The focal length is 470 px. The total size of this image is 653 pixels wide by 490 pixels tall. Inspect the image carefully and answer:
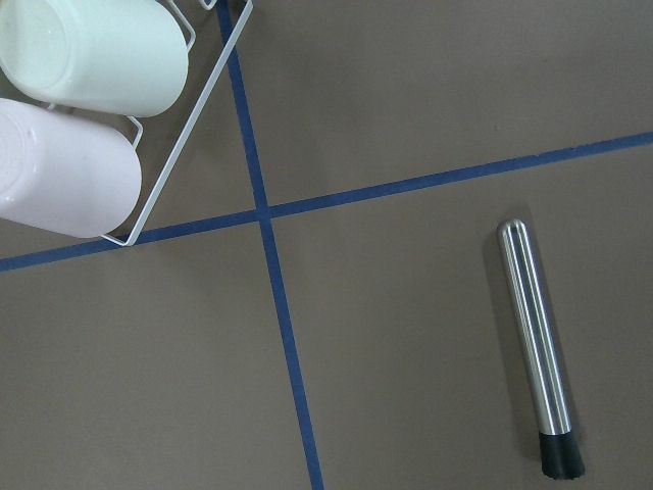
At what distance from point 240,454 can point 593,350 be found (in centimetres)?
30.8

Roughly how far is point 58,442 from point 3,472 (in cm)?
5.2

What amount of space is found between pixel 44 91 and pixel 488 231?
0.33 m

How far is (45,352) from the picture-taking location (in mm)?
386

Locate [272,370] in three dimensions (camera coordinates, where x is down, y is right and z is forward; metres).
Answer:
(0.101, -0.045, 0.391)

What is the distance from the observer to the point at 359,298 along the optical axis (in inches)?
15.49

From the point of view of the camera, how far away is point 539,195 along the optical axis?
1.306 feet

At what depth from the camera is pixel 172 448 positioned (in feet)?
1.28

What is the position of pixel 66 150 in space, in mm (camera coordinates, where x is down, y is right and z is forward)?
(-50, -135, 246)

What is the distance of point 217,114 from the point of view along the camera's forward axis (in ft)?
1.28

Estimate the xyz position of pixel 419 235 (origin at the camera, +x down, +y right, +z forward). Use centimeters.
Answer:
(-1.0, 7.7, 39.5)

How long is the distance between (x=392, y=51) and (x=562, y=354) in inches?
11.47

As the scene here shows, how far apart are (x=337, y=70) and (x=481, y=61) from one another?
0.396ft

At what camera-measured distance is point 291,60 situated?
0.39m

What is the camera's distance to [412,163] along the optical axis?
395mm

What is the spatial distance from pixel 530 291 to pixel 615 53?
0.708 ft

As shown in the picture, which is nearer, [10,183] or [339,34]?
[10,183]

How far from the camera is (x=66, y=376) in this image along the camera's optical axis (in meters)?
0.39

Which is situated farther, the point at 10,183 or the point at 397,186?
the point at 397,186

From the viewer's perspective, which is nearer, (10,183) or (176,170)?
(10,183)

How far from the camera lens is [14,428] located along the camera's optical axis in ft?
1.26
